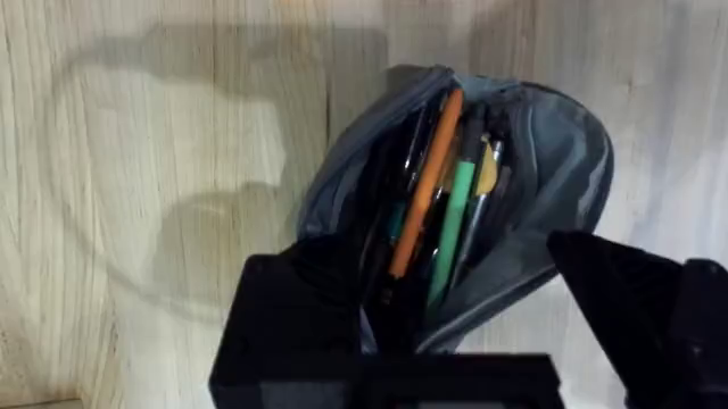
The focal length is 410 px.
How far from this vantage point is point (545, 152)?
0.767 ft

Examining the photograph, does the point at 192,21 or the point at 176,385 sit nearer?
the point at 192,21

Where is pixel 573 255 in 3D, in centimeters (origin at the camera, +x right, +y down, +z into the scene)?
(9.2, 2.0, 18.0)

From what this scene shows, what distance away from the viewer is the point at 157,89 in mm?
239

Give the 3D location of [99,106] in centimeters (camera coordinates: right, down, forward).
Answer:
(-14.9, -5.8, 23.5)

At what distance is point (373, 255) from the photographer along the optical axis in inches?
9.81

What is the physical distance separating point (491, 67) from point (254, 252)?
19.6 centimetres

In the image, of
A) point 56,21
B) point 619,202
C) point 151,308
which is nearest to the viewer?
point 56,21

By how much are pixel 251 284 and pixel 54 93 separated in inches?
7.23

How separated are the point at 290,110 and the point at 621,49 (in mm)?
227

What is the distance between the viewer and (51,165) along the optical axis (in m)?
0.238

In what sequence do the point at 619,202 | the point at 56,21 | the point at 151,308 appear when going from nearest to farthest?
the point at 56,21 < the point at 151,308 < the point at 619,202

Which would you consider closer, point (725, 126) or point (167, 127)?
point (167, 127)

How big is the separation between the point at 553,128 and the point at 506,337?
0.167 m

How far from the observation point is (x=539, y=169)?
0.777 feet

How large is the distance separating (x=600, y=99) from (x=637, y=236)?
0.111 m

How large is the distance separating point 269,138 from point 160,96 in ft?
0.213

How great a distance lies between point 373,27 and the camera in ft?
0.824

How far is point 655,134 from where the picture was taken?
299 mm

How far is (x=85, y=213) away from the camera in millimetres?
246

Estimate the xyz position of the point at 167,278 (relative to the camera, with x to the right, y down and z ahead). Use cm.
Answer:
(-12.2, 4.5, 26.3)

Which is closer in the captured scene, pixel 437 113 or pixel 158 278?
pixel 437 113

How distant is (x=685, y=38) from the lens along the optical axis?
0.287 meters
